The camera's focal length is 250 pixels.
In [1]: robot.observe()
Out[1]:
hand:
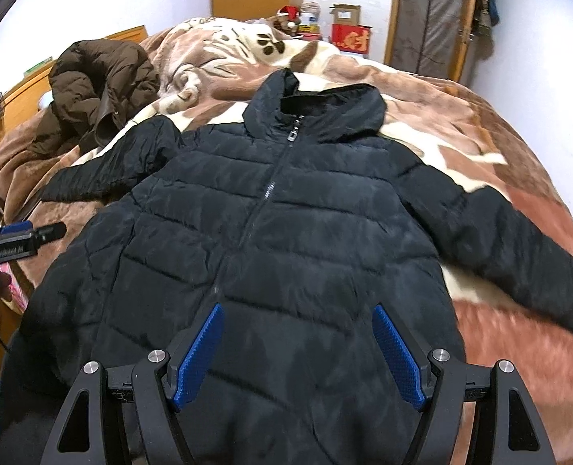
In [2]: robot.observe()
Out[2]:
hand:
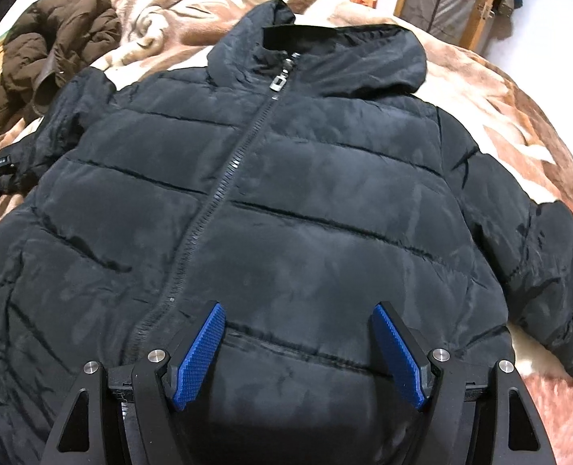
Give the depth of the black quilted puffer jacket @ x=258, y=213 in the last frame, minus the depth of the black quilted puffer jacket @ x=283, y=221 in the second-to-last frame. -15 cm
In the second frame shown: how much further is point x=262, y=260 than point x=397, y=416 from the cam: 5 cm
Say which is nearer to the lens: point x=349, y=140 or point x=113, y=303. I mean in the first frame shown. point x=113, y=303
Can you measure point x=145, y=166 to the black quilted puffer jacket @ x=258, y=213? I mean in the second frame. 11 cm
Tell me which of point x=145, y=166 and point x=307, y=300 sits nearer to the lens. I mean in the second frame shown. point x=307, y=300
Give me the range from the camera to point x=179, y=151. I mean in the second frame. 19 cm
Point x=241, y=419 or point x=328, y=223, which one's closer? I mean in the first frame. point x=241, y=419
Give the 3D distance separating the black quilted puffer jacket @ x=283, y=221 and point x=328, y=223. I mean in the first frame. 6 cm
